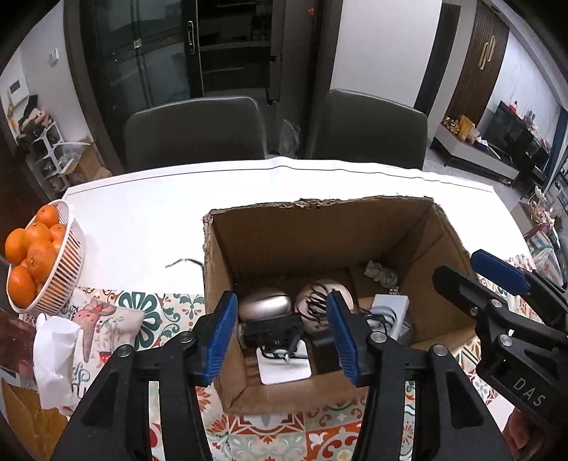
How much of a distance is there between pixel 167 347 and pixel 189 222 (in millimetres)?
312

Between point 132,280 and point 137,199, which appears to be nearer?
point 132,280

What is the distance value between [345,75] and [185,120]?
972mm

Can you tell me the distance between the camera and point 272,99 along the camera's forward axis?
126.0 cm

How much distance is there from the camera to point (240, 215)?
0.171 metres

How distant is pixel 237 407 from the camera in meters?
0.099

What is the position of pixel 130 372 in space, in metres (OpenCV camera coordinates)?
(-0.052, 0.046, 0.052)

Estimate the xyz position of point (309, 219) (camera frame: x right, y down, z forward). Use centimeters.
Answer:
(2.4, -1.9, 19.1)

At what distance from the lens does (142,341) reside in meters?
0.234

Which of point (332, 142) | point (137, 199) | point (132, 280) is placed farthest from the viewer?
point (332, 142)

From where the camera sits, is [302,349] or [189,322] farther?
[189,322]

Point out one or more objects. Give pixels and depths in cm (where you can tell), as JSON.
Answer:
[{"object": "open cardboard box", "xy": [319, 227], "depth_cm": 20.3}, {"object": "crumpled tissue", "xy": [53, 344]}, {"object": "white charger", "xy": [390, 304], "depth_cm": 24.0}, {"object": "white block", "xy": [284, 372], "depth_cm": 20.1}, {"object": "black adapter", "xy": [273, 331], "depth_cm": 20.9}]

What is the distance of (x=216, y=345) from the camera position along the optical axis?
79 millimetres

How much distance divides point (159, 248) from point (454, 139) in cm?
266.6

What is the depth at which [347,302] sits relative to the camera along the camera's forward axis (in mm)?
238

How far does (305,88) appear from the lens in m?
1.153

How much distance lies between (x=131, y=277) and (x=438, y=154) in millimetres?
2970

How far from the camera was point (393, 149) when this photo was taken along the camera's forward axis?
593 mm
